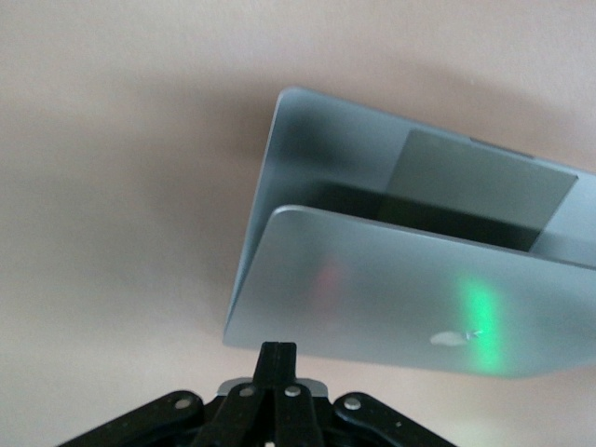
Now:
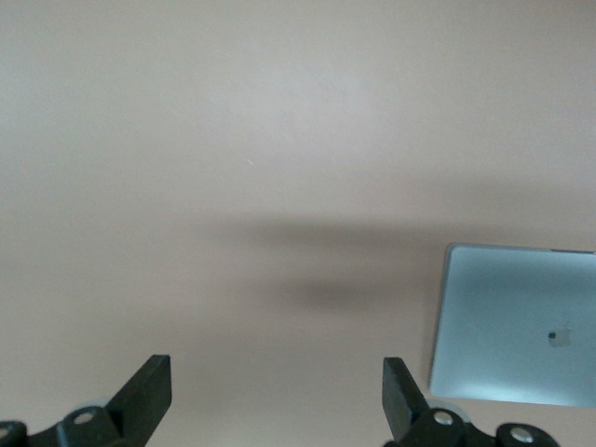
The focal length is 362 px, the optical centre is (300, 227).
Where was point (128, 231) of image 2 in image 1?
out of view
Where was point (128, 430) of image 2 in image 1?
on the gripper
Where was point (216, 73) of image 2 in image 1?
out of view
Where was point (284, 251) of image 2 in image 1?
out of view
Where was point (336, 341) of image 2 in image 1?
[52, 245]
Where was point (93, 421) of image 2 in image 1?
on the gripper
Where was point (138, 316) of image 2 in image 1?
out of view
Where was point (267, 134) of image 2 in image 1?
out of view
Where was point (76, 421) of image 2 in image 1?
on the gripper
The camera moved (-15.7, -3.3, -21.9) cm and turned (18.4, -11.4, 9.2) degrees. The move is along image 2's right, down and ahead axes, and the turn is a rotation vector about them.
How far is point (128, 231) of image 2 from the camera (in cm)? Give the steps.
Match in image 1: out of view, so can't triangulate
Depth by eye ~ 45.5 cm
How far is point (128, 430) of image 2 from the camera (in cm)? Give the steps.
Match in image 1: it moves with the camera, so can't triangulate
Depth by eye ~ 11.5 cm
